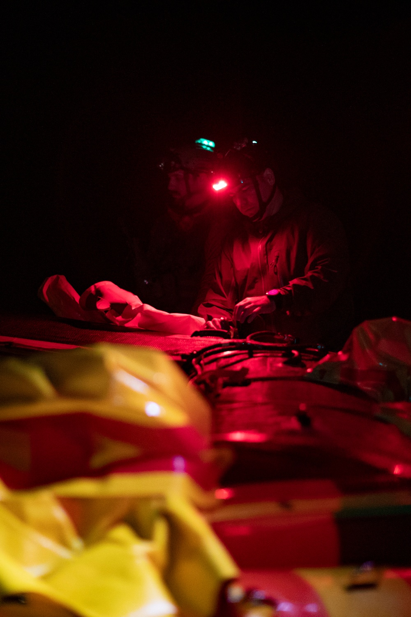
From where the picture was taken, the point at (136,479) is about 0.9 metres away.
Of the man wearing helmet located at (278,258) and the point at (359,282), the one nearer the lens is the man wearing helmet located at (278,258).
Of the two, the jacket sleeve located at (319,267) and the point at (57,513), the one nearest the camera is the point at (57,513).
